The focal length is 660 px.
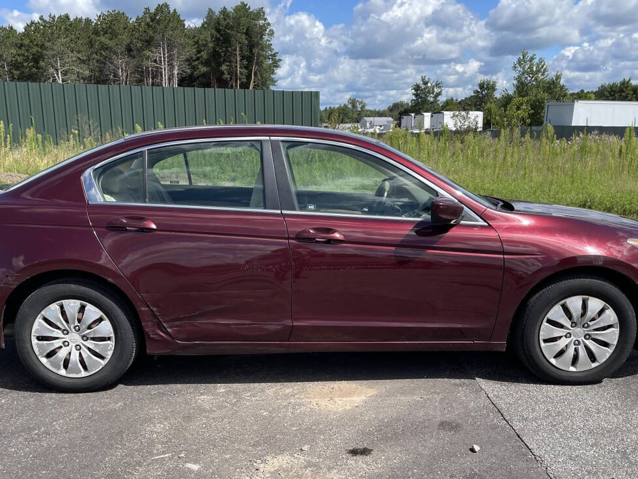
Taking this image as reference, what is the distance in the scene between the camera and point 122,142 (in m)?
4.37

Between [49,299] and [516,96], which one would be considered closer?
[49,299]

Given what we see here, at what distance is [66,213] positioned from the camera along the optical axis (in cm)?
413

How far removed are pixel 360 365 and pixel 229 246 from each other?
4.68 ft

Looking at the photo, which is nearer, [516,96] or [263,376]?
[263,376]

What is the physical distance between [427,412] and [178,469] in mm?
1546

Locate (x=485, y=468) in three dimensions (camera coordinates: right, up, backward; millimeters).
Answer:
(853, -1166, -3298)

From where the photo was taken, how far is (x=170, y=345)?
13.8ft

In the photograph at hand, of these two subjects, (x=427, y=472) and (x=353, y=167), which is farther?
(x=353, y=167)

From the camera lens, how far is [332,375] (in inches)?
181

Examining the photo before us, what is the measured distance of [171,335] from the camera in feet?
13.8

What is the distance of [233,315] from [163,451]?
3.30ft

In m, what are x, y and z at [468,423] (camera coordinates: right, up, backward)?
(0.88, -1.08, -3.81)

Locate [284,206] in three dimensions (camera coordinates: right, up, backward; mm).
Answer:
(-223, 211, -4201)

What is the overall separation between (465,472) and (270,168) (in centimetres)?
221

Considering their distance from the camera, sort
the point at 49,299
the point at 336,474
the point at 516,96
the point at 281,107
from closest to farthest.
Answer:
the point at 336,474 < the point at 49,299 < the point at 281,107 < the point at 516,96

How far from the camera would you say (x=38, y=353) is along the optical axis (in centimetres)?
414

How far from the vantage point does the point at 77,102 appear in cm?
2384

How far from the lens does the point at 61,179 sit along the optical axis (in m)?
4.23

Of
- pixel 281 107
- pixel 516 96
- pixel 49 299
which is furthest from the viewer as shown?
pixel 516 96

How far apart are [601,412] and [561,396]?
30cm

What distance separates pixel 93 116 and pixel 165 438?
22.5 metres

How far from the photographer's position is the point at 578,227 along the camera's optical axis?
4341 mm
